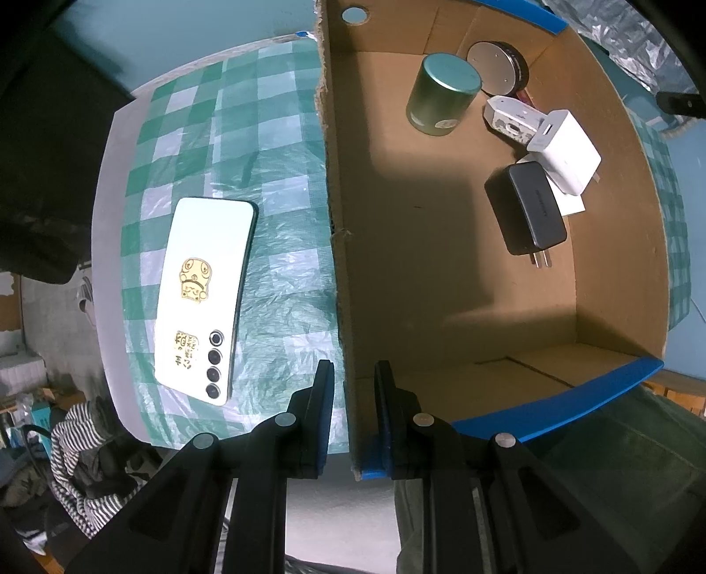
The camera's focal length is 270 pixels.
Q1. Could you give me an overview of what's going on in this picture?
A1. A black two-fingered gripper is held over a table with a checkered plastic cover and an open cardboard box. A pale phone lies on the cover to the left, while the box holds several items, including a green cylinder and some black and white chargers. Clothes and other clutter can be seen on the floor at the lower left.

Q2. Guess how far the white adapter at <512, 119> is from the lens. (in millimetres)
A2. The depth is 157 mm.

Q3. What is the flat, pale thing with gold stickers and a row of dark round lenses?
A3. A smartphone, lying face down

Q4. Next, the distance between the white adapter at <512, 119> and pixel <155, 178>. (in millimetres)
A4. Somewhere around 321 mm.

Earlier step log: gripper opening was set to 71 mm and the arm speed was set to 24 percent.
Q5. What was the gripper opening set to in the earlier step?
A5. 71 mm

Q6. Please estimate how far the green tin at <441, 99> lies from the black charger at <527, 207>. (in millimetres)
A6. Looks like 98 mm.

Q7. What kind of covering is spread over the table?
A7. The table has a green and white checkered plastic cover on it.

